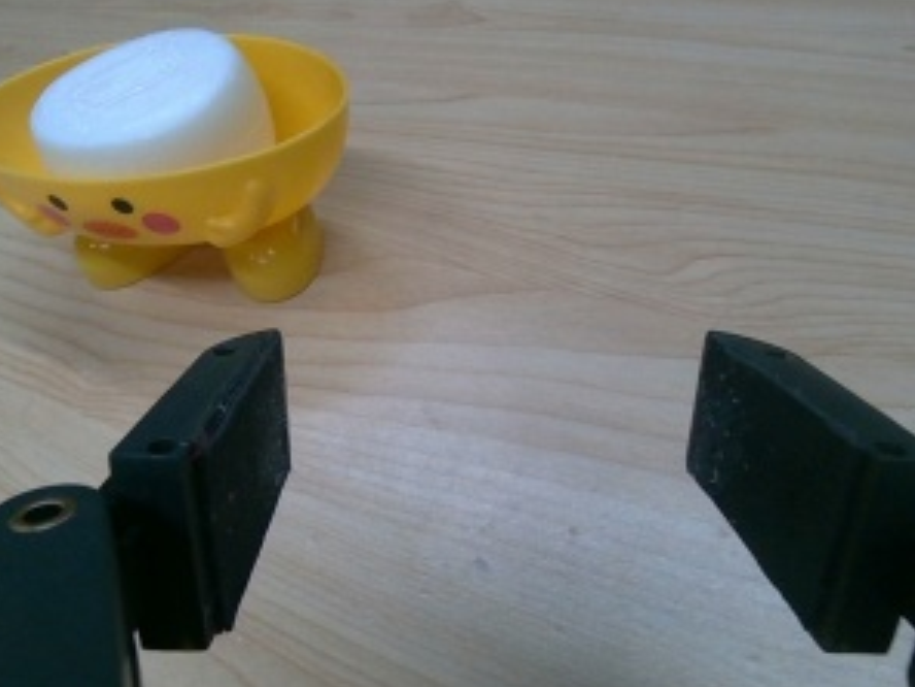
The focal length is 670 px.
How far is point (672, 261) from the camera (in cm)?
20.4
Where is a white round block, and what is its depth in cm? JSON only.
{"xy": [156, 109], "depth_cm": 17.8}
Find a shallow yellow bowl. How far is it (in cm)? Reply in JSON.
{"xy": [230, 205], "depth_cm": 18.0}
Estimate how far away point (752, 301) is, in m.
0.190
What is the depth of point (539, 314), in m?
0.198
